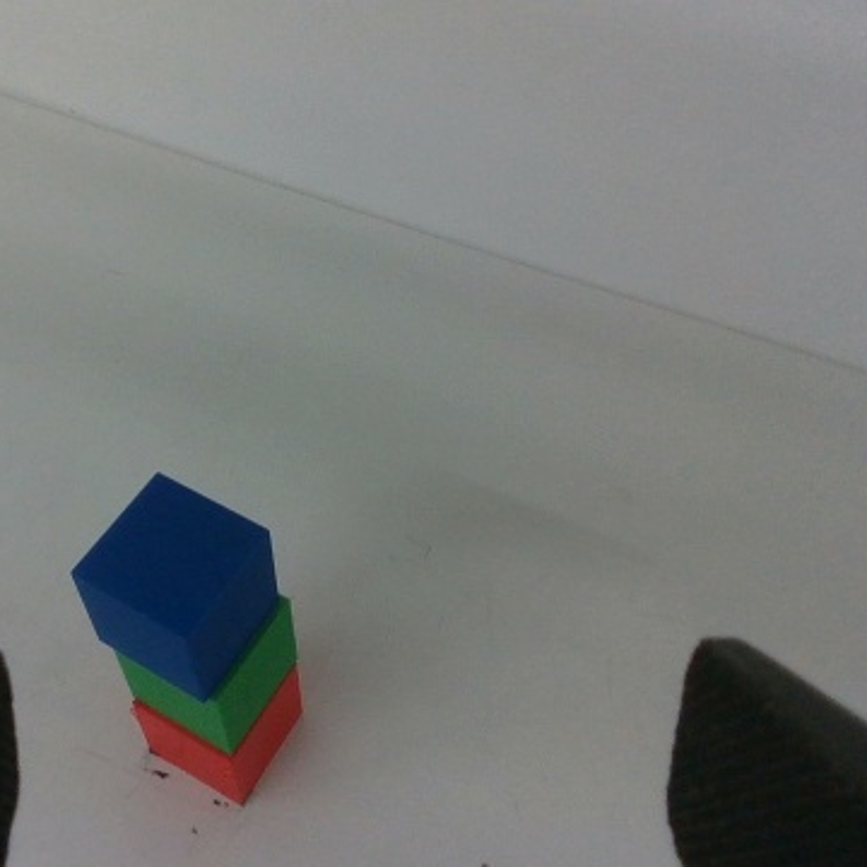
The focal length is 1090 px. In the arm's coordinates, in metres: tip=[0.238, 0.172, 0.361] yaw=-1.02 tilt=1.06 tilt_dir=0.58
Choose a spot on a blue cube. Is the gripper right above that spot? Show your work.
Blue cube: at (174, 574)
Spot straight below the gripper: below the picture
Gap right in the picture: about -0.056 m
Gap up in the picture: about 0.148 m
Picture right, in the arm's axes = (cos(yaw), sin(yaw)) = (cos(-1.02), sin(-1.02)) = (0.523, -0.852)
Picture up, in the arm's axes = (-sin(yaw), cos(yaw)) = (0.852, 0.523)
Move = gap right * picture right + gap up * picture up = -0.056 * (0.523, -0.852) + 0.148 * (0.852, 0.523) = (0.097, 0.125) m
New position = tip + move = (0.238, 0.172) + (0.097, 0.125) = (0.335, 0.297) m
Distance to move = sqrt(0.097^2 + 0.125^2) = 0.158 m
Lined up (within 0.02 m)? 0.158 >= 0.02, so no
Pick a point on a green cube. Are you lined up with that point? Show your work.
Green cube: at (217, 718)
Spot straight below the gripper: below the picture
Gap right in the picture: about -0.046 m
Gap up in the picture: about 0.126 m
Picture right, in the arm's axes = (cos(yaw), sin(yaw)) = (cos(-1.02), sin(-1.02)) = (0.523, -0.852)
Picture up, in the arm's axes = (-sin(yaw), cos(yaw)) = (0.852, 0.523)
Move = gap right * picture right + gap up * picture up = -0.046 * (0.523, -0.852) + 0.126 * (0.852, 0.523) = (0.083, 0.105) m
New position = tip + move = (0.238, 0.172) + (0.083, 0.105) = (0.321, 0.277) m
Distance to move = sqrt(0.083^2 + 0.105^2) = 0.134 m
Lined up (within 0.02 m)? 0.134 >= 0.02, so no
